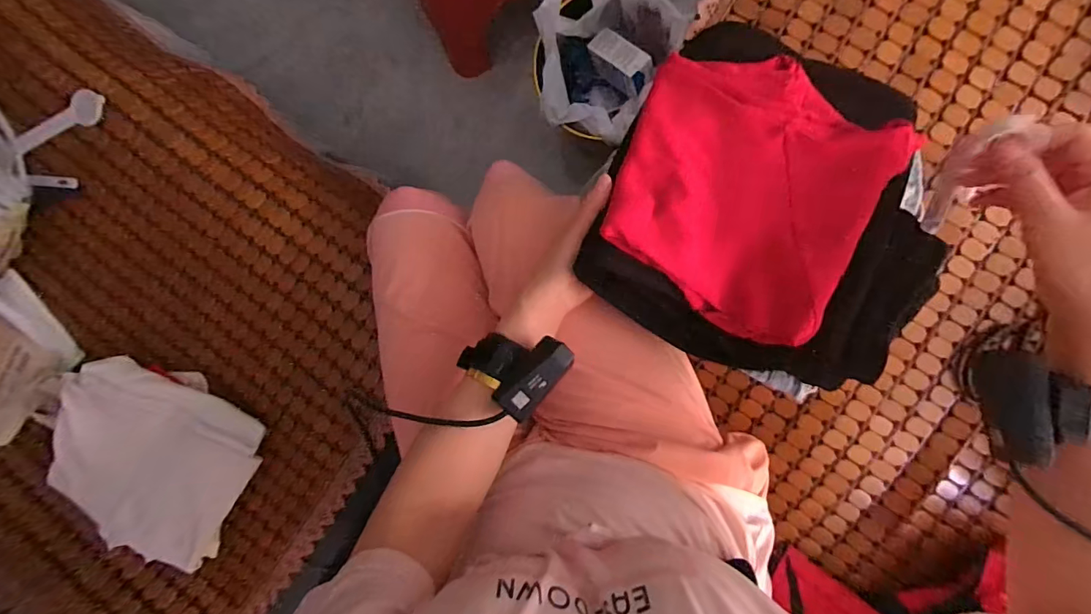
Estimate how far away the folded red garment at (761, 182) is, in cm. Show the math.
Edges: (804, 71), (682, 294)
True size: about 20.3 cm
Size in the image = sqrt((804 - 682)^2 + (294 - 71)^2) = 254 px
Focal length: about 460 px
Depth = focal length * true size / size in the image = 460 * 20.3 / 254 = 36.8 cm
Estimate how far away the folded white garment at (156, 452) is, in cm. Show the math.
Edges: (58, 397), (262, 461)
True size: about 25.6 cm
Size in the image = sqrt((262 - 58)^2 + (461 - 397)^2) = 214 px
Depth = focal length * true size / size in the image = 460 * 25.6 / 214 = 55.0 cm
